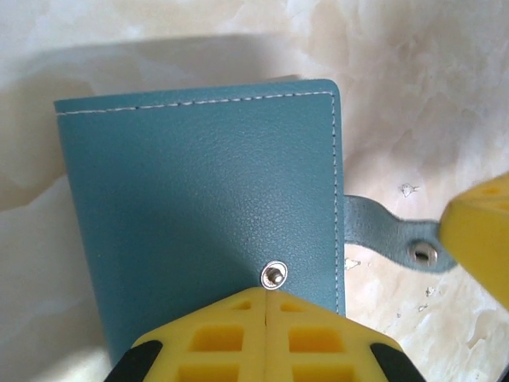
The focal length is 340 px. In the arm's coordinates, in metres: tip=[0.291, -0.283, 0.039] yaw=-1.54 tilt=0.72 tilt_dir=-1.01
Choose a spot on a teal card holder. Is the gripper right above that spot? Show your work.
Teal card holder: at (201, 185)
Spot straight below the gripper: (220, 278)
Error right in the picture ≈ -0.017 m
Error up in the picture ≈ 0.036 m
Picture right, in the arm's axes = (cos(yaw), sin(yaw)) = (cos(-1.54), sin(-1.54)) = (0.031, -1.000)
Picture up, in the arm's axes = (-sin(yaw), cos(yaw)) = (1.000, 0.031)
Move = error right × picture right + error up × picture up = -0.017 × (0.031, -1.000) + 0.036 × (1.000, 0.031) = (0.035, 0.018) m
Target = tip + move = (0.291, -0.283) + (0.035, 0.018) = (0.326, -0.265) m
Distance to move = √(0.035² + 0.018²) = 0.039 m
Lined up (within 0.02 m)? 0.039 ≥ 0.02, so no
